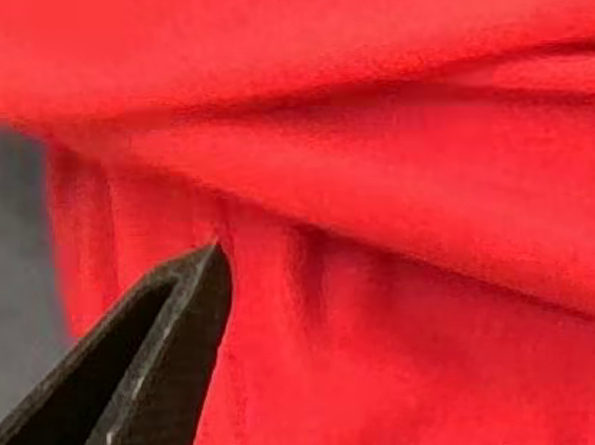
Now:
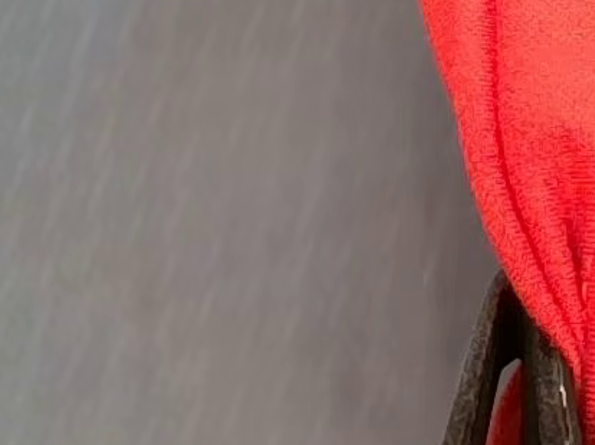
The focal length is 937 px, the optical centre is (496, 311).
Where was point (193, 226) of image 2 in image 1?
out of view
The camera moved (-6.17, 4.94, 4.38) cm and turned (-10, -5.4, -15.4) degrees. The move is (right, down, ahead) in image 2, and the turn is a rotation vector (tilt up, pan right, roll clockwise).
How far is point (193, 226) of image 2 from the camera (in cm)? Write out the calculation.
Same point in image 1: out of view, so can't triangulate
Depth ≈ 14.3 cm
